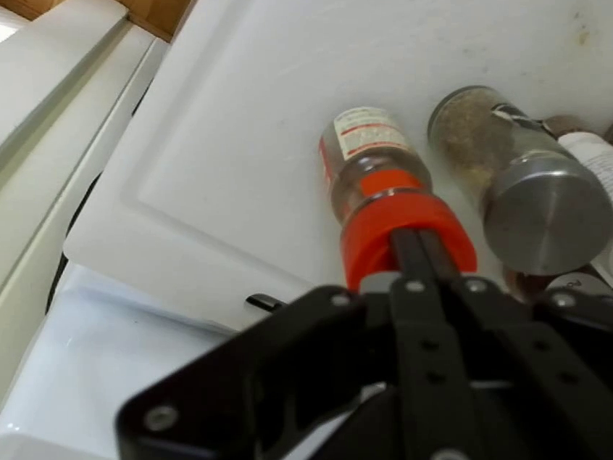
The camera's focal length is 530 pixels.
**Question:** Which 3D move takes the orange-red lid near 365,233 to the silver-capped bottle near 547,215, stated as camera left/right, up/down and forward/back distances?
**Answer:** right: 65 millimeters, up: 6 millimeters, forward: 18 millimeters

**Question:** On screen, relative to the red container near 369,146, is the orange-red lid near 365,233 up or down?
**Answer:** down

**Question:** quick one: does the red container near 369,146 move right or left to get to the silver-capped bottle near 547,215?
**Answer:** right

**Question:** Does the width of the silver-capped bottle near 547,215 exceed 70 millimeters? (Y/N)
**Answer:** N

